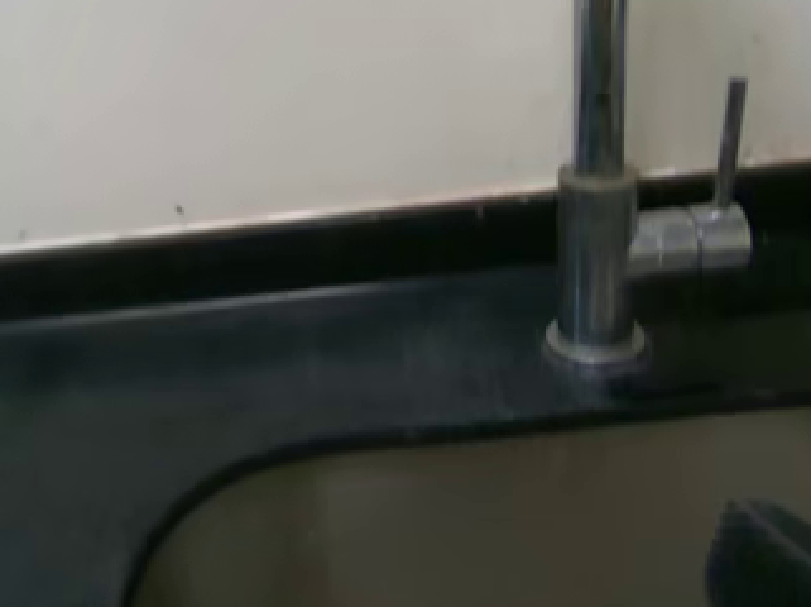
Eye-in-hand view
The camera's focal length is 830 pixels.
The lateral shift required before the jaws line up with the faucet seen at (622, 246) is 5.8 inches to the right.
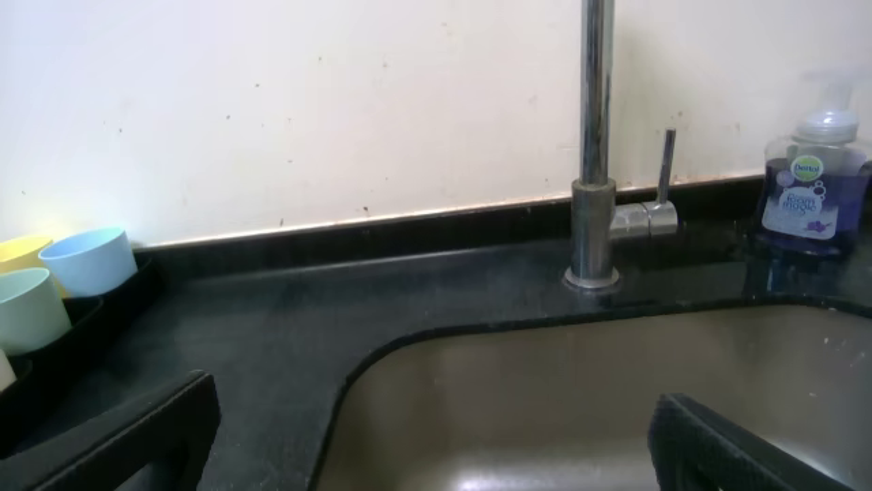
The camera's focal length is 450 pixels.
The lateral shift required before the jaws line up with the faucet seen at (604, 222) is 5.7 inches to the right.
